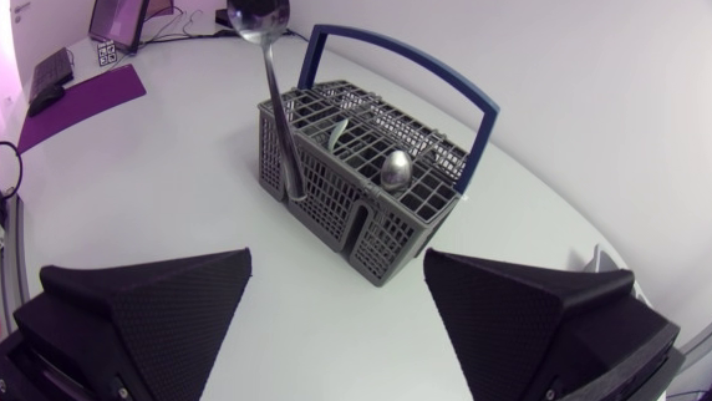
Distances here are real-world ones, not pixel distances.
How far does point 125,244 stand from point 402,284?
329 millimetres

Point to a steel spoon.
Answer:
(275, 111)

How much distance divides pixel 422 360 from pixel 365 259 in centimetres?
12.6

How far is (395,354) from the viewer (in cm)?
25.3

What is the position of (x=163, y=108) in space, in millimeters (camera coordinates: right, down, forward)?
(-364, -170, 426)

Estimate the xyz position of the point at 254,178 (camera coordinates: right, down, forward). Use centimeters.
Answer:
(-13.8, -2.9, 36.9)

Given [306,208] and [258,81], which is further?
[258,81]

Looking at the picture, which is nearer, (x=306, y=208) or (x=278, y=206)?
(x=306, y=208)

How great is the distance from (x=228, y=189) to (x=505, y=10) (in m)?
0.648

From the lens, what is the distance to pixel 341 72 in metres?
0.699

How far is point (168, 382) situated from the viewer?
4.4 centimetres

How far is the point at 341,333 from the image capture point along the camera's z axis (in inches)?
10.17

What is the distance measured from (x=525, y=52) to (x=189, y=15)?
4.417ft

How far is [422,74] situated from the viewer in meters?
0.672

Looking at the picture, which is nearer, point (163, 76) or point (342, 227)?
point (342, 227)

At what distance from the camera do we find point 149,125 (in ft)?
1.271

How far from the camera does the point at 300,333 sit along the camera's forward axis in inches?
9.77

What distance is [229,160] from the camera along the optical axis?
380 mm
